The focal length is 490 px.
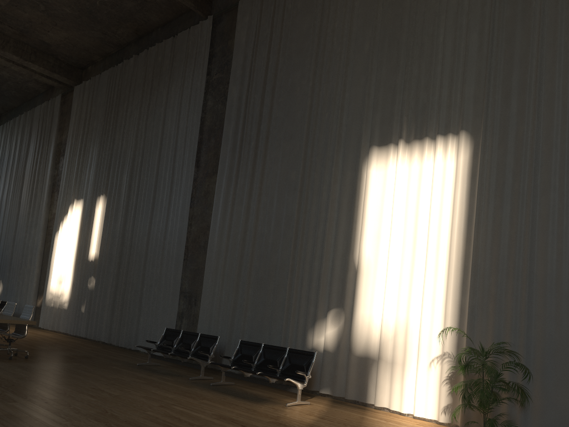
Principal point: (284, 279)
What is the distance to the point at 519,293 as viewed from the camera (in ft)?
21.7

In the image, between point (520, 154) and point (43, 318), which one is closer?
point (520, 154)

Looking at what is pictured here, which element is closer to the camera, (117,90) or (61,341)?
(61,341)

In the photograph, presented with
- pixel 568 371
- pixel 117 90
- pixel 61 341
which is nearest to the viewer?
pixel 568 371

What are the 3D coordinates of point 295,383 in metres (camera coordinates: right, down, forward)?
(0.17, 1.60, 7.49)

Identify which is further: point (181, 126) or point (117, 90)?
point (117, 90)

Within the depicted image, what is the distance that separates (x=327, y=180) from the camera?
360 inches

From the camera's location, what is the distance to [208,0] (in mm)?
12596

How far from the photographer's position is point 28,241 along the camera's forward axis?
725 inches

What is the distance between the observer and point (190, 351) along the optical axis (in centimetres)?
978

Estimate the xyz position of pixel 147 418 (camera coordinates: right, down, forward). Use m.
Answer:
(-1.57, 1.60, 5.61)

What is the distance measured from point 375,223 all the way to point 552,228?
2.74 m

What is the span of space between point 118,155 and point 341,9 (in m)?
8.18

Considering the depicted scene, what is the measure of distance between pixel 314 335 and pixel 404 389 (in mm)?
1948

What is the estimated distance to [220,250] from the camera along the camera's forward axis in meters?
10.9

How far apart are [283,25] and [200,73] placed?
2816mm

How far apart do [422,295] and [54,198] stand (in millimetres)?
14945

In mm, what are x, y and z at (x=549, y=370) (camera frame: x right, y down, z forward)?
(3400, 1168, 6270)

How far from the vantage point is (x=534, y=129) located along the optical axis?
22.1 feet

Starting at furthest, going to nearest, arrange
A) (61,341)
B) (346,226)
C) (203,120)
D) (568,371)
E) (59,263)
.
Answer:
(59,263), (61,341), (203,120), (346,226), (568,371)

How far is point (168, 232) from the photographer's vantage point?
12.3m

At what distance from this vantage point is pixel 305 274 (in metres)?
9.16

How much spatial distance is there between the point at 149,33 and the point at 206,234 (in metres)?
7.41
